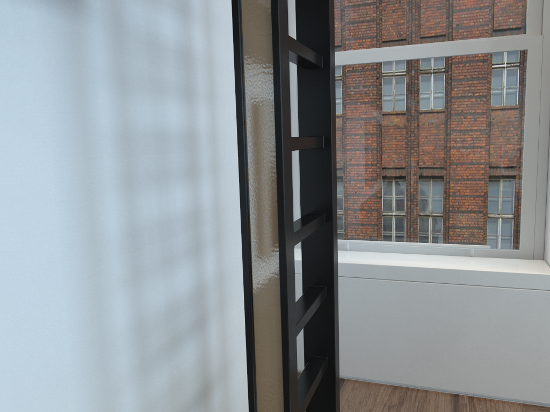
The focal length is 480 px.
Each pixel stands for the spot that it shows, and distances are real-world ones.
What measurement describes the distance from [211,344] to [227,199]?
62cm

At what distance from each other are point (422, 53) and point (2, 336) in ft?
7.91

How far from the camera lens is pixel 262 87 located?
3.78 ft

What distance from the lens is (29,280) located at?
1103 mm

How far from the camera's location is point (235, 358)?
2.21m

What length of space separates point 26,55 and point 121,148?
0.38 metres

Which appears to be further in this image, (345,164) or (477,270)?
(345,164)

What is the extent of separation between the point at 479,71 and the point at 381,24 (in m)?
0.61

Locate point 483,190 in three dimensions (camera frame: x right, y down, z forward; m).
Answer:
(1.15, -0.09, 2.64)

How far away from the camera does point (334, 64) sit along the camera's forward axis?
5.42 feet

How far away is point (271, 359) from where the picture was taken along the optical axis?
125cm

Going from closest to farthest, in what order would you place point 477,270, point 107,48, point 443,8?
point 107,48, point 477,270, point 443,8

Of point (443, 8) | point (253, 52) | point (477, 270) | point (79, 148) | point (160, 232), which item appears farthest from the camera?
point (443, 8)

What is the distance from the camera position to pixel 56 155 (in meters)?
1.17

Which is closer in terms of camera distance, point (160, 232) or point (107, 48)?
point (107, 48)

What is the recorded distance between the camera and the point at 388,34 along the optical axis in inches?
107

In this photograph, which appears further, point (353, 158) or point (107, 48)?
point (353, 158)

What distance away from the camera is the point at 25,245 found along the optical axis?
3.58 ft

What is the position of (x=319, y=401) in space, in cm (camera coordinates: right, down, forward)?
(17, 74, 179)

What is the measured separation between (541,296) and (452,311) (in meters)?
0.42

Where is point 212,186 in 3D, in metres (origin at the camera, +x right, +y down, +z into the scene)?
(-0.26, -0.08, 1.96)

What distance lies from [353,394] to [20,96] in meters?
2.17

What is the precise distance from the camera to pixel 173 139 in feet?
5.50
